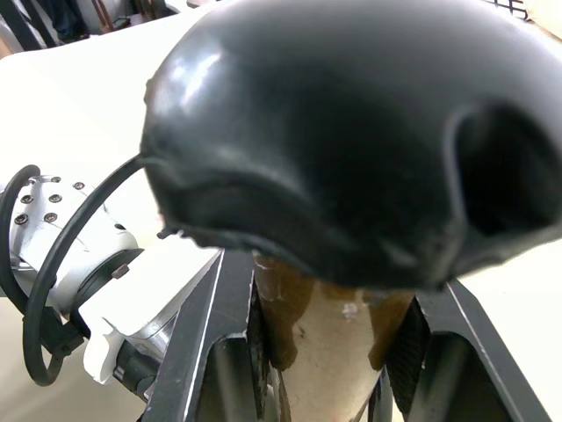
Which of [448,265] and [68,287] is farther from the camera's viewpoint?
[68,287]

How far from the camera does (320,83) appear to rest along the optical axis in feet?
0.150

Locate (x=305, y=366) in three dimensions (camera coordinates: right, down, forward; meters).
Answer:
(0.005, 0.030, 0.064)

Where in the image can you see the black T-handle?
[333,132]

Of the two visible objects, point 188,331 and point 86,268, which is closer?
point 188,331

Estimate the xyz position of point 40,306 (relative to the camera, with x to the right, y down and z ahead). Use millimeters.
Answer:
(-99, 40, 139)

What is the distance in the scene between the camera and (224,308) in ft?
0.201

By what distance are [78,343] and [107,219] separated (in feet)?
0.195

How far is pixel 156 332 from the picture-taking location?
124 mm

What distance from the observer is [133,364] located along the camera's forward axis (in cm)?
13.3

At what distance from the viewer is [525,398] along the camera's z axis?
0.053 m

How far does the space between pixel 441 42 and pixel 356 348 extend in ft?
0.166

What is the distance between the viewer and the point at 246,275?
0.067 meters

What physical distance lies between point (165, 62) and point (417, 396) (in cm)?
7.2

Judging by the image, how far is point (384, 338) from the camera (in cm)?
6.2

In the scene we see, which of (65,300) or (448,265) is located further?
(65,300)

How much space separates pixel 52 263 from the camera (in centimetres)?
13.9

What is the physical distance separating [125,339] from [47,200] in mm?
92
